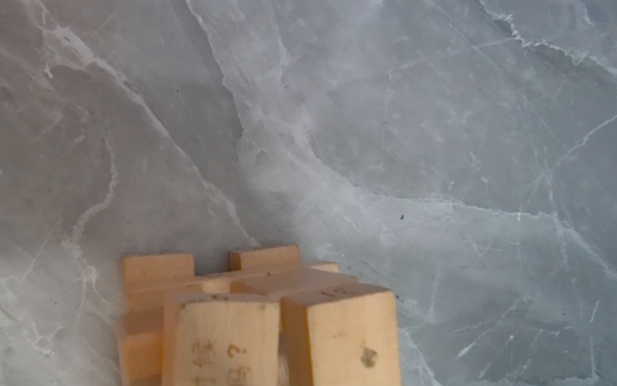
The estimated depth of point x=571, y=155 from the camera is 25.7 cm.
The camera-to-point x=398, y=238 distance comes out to 20.5 cm.
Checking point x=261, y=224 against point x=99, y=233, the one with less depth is point x=99, y=233.
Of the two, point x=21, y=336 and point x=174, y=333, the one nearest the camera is point x=174, y=333.
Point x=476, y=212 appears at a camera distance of 22.6 cm.
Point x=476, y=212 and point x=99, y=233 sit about 17.4 cm from each other.
